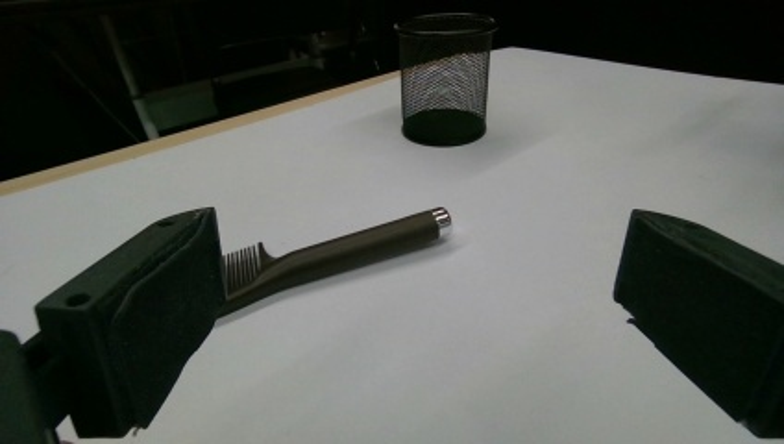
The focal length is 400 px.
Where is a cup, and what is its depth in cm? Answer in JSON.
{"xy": [444, 78], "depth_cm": 33.8}
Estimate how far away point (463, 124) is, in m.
0.365
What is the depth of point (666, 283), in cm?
7.8
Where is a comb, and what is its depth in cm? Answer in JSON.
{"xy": [352, 250], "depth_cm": 23.4}
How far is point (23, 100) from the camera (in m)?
1.255
